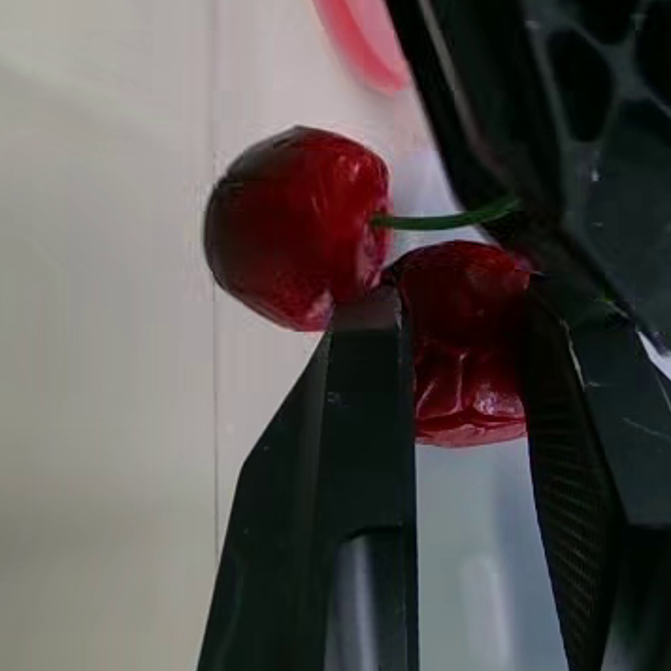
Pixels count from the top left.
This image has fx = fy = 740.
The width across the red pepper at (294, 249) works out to 3 cm.
